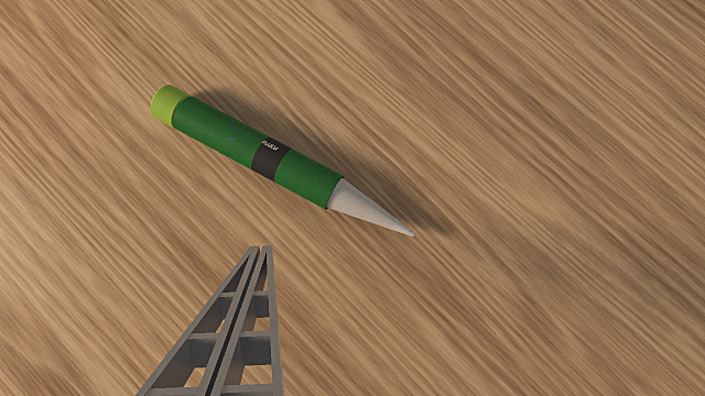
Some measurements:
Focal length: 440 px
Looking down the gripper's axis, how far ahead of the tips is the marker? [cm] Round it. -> 4 centimeters
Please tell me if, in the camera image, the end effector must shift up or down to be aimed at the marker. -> up
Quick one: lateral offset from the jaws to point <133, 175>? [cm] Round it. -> 6 centimeters left
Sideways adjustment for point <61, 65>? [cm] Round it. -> 10 centimeters left
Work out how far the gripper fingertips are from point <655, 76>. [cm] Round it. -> 17 centimeters
